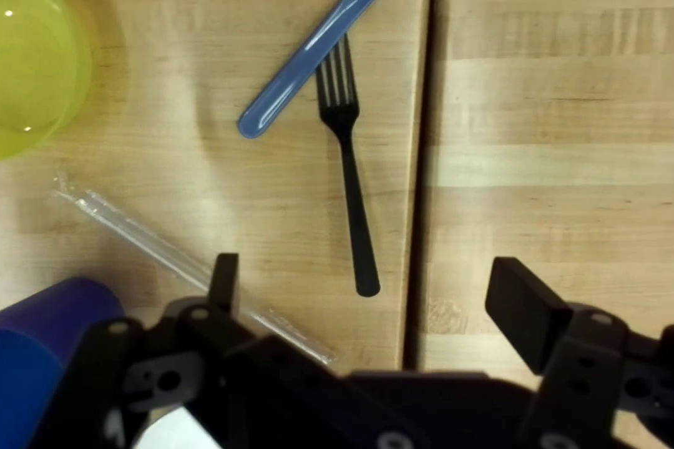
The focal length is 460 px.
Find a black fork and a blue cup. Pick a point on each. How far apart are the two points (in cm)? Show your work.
Black fork: at (357, 218), depth ≈ 28.1 cm
Blue cup: at (1, 374), depth ≈ 29.0 cm
Offset across the image ≈ 24.4 cm
Depth offset = 29.0 - 28.1 = 0.9 cm
Total distance = sqrt(offset across the image^2 + depth offset^2) = sqrt(24.4^2 + 0.9^2) = 24.4 cm
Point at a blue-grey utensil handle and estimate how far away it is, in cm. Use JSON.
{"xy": [289, 81], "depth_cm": 28.3}
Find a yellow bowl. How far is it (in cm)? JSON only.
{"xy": [20, 75], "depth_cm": 29.5}
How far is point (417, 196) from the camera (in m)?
0.314
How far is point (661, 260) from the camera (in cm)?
30.4
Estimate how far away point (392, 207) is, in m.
0.306
